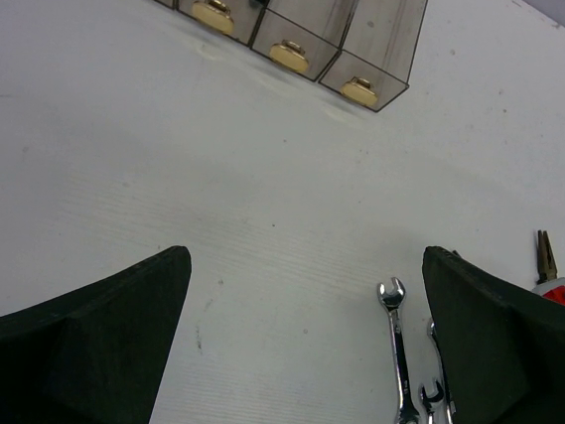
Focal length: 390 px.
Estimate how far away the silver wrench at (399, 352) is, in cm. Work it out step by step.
Actual size: about 13.1 cm
Endpoints: (391, 290), (408, 423)
Apparent size = sqrt((408 - 391)^2 + (423 - 290)^2) = 134 px
Distance from the camera = focal length * actual size / apparent size = 390 * 13.1 / 134 = 38.1 cm
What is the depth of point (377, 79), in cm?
39.1
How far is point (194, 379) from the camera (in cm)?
32.3
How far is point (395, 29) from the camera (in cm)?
48.0
